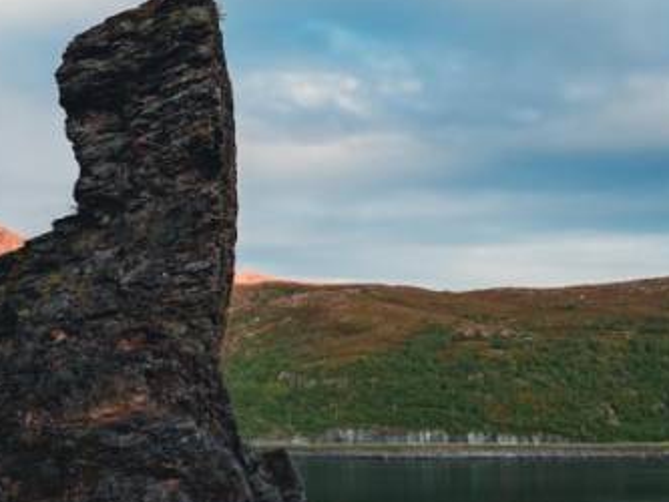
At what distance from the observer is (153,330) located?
21.7m

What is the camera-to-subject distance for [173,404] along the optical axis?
2140 centimetres

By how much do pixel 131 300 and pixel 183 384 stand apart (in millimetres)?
1842

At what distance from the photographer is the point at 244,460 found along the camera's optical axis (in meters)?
23.6

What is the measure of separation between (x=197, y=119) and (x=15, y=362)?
231 inches

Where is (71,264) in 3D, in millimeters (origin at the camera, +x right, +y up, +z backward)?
(-5195, -290, -22672)

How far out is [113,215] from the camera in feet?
75.6

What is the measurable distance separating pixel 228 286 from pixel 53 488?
5293 mm

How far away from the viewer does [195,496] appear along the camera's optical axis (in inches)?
807

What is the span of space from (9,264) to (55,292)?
2175 millimetres

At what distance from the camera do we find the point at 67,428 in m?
20.6

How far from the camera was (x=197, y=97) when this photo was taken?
22.8 metres

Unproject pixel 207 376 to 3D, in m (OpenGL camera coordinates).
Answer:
(-2.43, -2.38, -22.28)

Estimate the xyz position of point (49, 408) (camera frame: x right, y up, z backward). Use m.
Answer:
(-5.15, -2.86, -20.88)

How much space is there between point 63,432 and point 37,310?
2523 millimetres

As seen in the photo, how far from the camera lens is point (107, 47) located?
78.1ft

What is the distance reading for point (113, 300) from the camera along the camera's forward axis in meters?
21.8

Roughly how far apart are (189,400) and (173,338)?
46.1 inches
